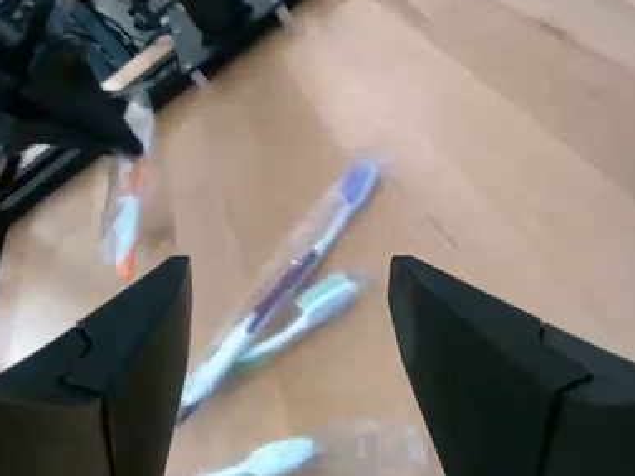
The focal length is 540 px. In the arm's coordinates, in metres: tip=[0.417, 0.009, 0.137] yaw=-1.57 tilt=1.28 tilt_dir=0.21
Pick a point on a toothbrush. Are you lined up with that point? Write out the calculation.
Toothbrush: pixel (365, 173)
Going straight down, the gripper lands: below the picture
Gap right in the picture ~ -0.020 m
Gap up in the picture ~ 0.181 m
Picture right, in the arm's axes = (cos(yaw), sin(yaw)) = (cos(-1.57), sin(-1.57)) = (0.001, -1.000)
Picture up, in the arm's axes = (-sin(yaw), cos(yaw)) = (1.000, 0.001)
Move = gap right * picture right + gap up * picture up = -0.020 * (0.001, -1.000) + 0.181 * (1.000, 0.001) = (0.181, 0.020) m
Goal = tip + move = (0.417, 0.009) + (0.181, 0.020) = (0.598, 0.029) m
Length of the move = sqrt(0.181**2 + 0.020**2) = 0.182 m
Lined up (within 0.02 m)? 0.182 >= 0.02, so no
